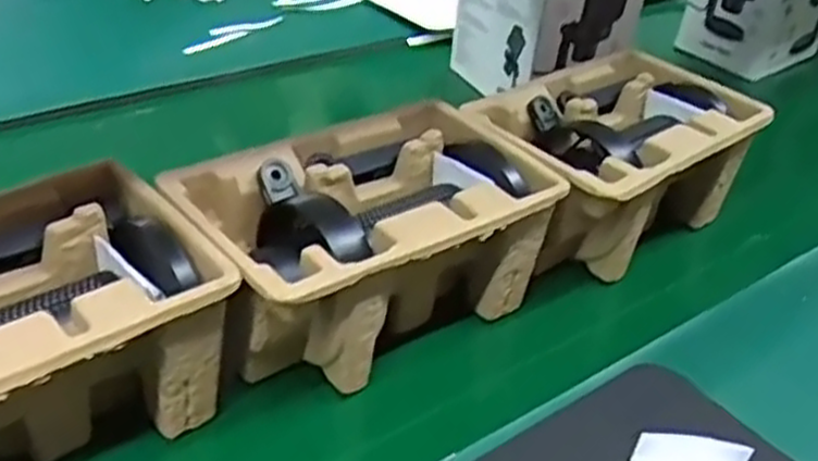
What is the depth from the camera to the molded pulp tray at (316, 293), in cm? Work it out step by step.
Opposite edges: (158, 177), (567, 192)
Real span across the line of sight ≈ 26.4 cm
Span in the image = √((567 - 158)² + (192 - 177)²) = 409 px
Focal length ≈ 860 px
Depth = focal length × real span / span in the image = 860 × 26.4 / 409 = 55.5 cm
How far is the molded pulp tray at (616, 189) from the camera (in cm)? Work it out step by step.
Opposite edges: (460, 107), (772, 119)
Real span across the line of sight ≈ 24.2 cm
Span in the image = √((772 - 460)² + (119 - 107)²) = 312 px
Depth = focal length × real span / span in the image = 860 × 24.2 / 312 = 66.7 cm
